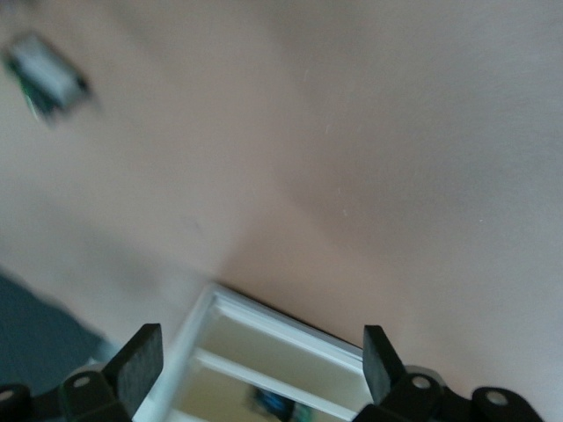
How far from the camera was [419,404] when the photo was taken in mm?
95

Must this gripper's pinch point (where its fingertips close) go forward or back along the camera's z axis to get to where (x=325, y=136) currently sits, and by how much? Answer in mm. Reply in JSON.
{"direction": "forward", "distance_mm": 90}

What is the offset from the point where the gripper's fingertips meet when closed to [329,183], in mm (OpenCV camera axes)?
(48, -88, 120)

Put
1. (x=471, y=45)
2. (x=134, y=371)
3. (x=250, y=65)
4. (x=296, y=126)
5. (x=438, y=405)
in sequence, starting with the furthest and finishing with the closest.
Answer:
1. (x=296, y=126)
2. (x=250, y=65)
3. (x=471, y=45)
4. (x=134, y=371)
5. (x=438, y=405)

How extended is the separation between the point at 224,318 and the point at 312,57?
0.338 metres

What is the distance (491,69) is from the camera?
0.637 ft

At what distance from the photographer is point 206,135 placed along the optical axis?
11.14 inches

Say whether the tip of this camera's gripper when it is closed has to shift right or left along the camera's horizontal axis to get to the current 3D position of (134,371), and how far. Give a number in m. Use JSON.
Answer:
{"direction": "left", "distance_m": 0.043}

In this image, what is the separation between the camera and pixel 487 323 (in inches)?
14.10

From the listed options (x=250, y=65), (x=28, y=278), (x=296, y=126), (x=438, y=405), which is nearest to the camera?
(x=438, y=405)

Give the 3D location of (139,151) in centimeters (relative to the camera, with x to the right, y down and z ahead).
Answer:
(-13.5, -5.9, 31.6)

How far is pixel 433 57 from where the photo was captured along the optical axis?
198 millimetres

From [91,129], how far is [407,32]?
0.278 meters

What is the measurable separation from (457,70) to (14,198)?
1.673ft

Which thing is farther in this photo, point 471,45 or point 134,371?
point 471,45

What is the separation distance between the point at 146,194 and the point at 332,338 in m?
0.308

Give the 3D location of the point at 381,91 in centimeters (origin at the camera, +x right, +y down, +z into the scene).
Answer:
(6.3, -8.0, 22.0)

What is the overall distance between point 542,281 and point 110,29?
40.3 cm

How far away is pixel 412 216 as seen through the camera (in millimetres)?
285

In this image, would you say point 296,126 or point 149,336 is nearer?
point 149,336

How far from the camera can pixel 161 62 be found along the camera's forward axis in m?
0.247

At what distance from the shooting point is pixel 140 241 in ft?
1.402

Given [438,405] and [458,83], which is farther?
[458,83]

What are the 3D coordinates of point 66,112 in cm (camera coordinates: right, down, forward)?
(-19.7, -9.3, 30.5)

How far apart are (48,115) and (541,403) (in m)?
0.661

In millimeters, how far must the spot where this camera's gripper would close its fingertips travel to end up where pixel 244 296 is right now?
298

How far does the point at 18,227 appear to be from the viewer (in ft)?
1.593
